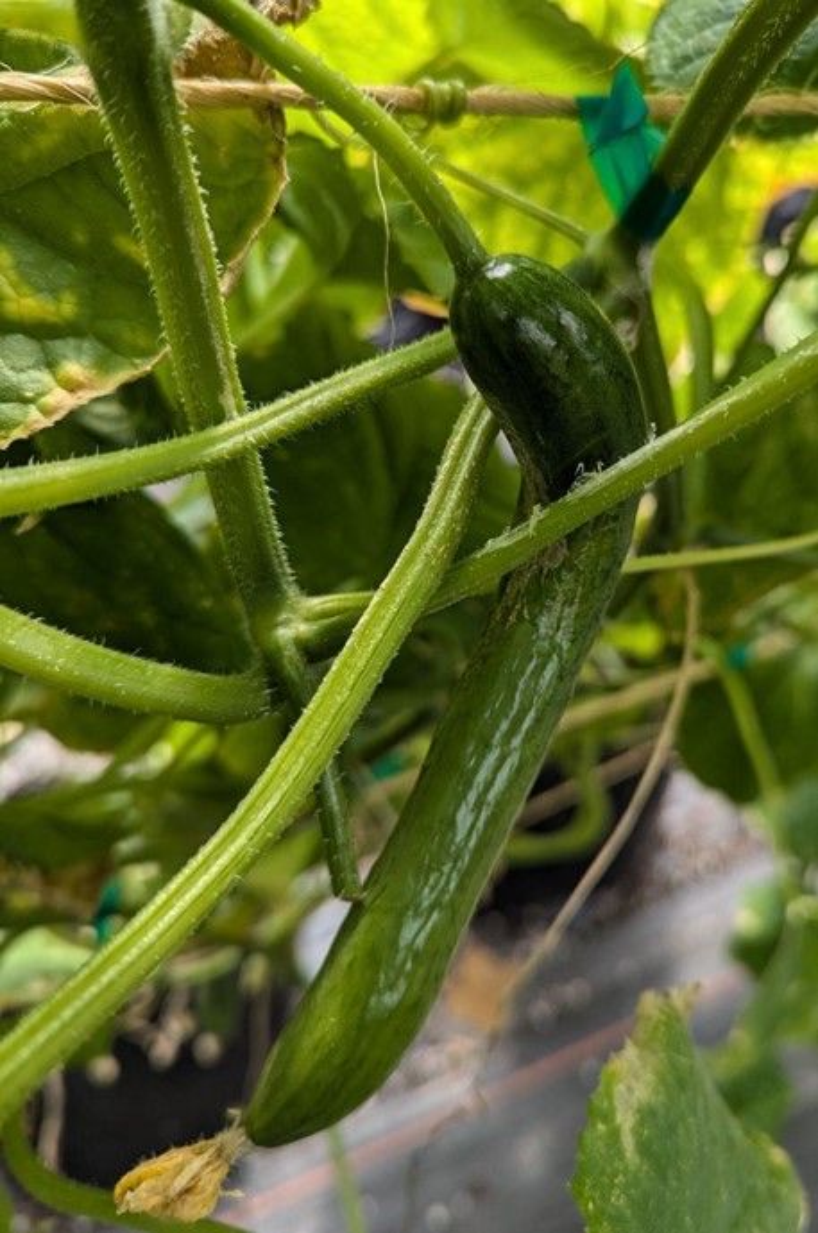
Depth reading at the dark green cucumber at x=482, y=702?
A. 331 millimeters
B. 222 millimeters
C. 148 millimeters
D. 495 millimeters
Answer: A.
